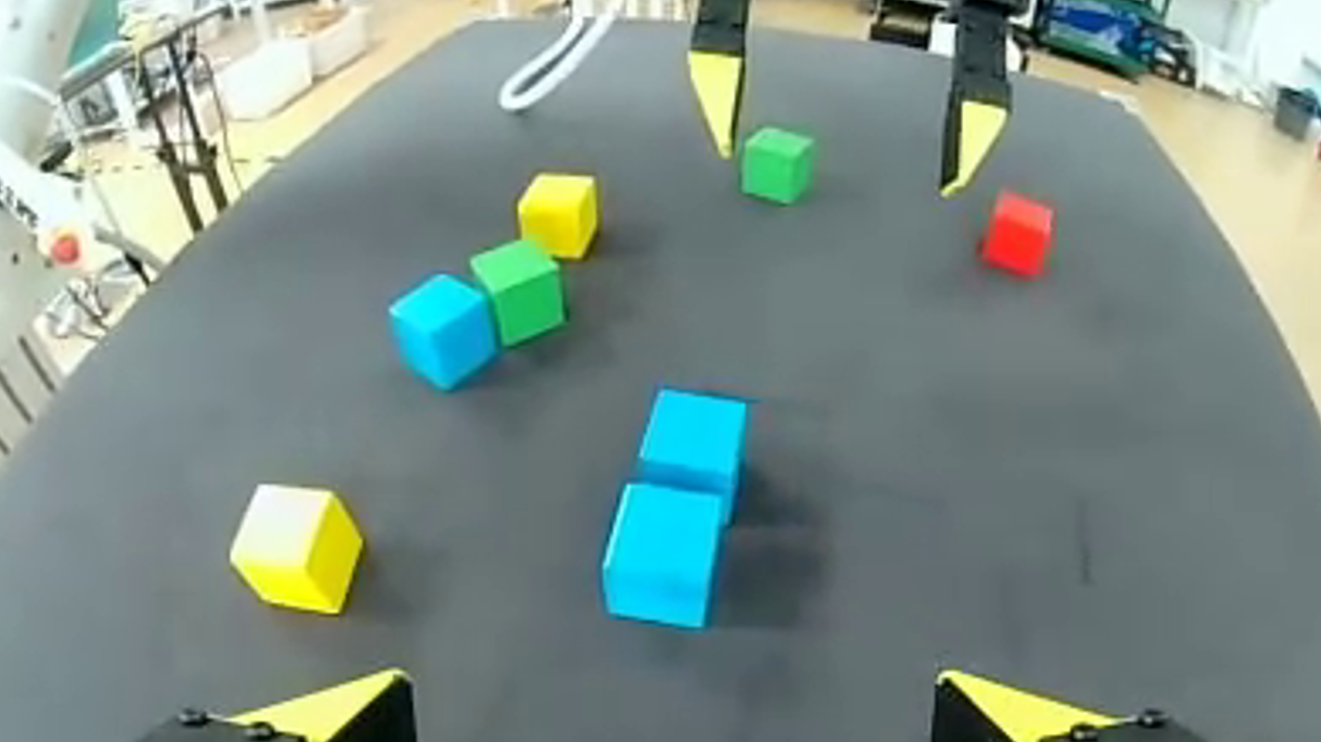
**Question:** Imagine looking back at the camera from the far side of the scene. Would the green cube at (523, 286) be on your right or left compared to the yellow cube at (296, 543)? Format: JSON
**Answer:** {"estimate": "left"}

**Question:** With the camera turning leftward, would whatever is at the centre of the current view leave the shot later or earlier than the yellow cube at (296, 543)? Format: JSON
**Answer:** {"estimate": "earlier"}

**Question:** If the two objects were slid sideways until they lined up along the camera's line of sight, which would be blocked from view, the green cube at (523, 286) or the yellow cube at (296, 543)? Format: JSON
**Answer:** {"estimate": "the green cube"}

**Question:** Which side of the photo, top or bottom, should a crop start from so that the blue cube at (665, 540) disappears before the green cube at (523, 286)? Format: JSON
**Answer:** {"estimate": "bottom"}

